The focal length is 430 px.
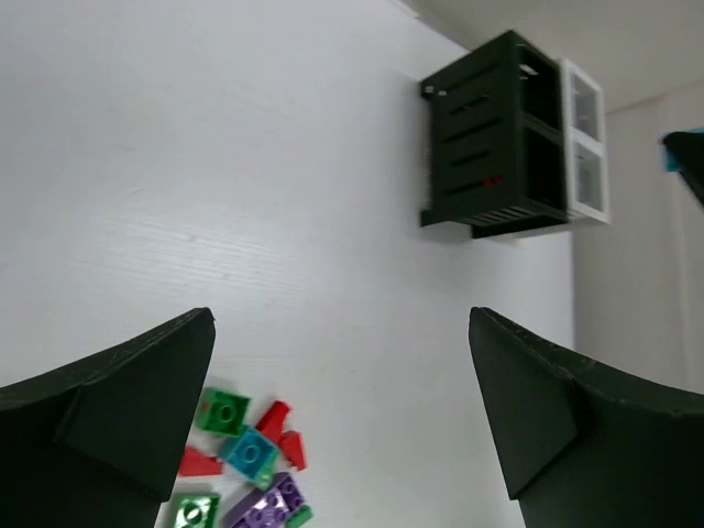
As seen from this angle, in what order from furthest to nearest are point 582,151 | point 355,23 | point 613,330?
1. point 613,330
2. point 582,151
3. point 355,23

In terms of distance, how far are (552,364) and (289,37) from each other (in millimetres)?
431

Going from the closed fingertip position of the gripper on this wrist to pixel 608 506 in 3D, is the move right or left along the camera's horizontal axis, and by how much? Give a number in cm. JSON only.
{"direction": "right", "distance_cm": 4.8}

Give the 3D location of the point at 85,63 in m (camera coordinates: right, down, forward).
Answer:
(-0.198, -0.152, 0.312)

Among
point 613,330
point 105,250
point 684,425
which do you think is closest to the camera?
point 684,425

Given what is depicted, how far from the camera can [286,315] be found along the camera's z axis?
1.298 ft

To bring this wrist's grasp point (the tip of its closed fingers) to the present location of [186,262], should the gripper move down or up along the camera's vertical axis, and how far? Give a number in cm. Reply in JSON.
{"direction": "up", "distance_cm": 2.2}

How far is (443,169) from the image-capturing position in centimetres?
49.6

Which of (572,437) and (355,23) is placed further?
(355,23)

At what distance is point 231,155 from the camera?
37.6 cm

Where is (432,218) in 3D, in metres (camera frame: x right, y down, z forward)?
(0.091, -0.061, 0.503)

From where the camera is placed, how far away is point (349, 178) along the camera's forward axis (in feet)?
1.495

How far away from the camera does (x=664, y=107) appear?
72.1 cm

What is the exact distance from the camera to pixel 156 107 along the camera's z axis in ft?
1.117

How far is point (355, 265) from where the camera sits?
1.478 ft

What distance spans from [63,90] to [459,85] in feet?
1.263

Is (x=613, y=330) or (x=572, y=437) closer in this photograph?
(x=572, y=437)

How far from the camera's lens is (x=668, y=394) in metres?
0.072

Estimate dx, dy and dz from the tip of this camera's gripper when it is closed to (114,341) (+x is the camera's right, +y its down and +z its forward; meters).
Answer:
(-0.167, 0.035, 0.159)

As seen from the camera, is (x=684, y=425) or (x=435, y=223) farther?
(x=435, y=223)

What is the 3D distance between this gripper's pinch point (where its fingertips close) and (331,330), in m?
0.279

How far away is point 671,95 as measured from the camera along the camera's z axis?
2.346 feet

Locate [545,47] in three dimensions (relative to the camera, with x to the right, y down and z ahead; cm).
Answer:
(28.5, -33.4, 64.0)

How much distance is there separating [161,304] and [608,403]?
324mm

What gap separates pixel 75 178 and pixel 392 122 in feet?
1.088

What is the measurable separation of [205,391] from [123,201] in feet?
0.519

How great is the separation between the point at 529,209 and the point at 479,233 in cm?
14.0
